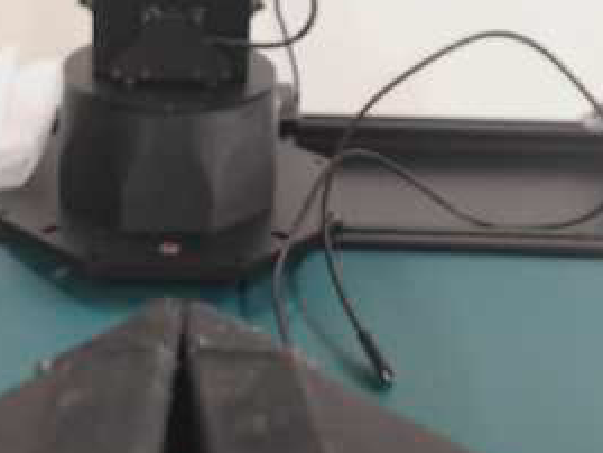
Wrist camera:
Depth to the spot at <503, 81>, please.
The spot at <503, 81> has a depth from the camera of 42.5 inches.
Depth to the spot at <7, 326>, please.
The spot at <7, 326> has a depth from the camera of 26.6 inches.
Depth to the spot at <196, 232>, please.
The spot at <196, 232> has a depth from the camera of 30.0 inches.
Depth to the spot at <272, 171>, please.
The spot at <272, 171> has a depth from the camera of 31.3 inches.
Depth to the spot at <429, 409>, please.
The spot at <429, 409> has a depth from the camera of 25.4 inches.
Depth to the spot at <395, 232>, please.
The spot at <395, 232> has a depth from the camera of 31.1 inches.
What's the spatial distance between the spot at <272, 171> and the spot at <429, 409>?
Taking depth into account, the spot at <272, 171> and the spot at <429, 409> are 7.9 inches apart.
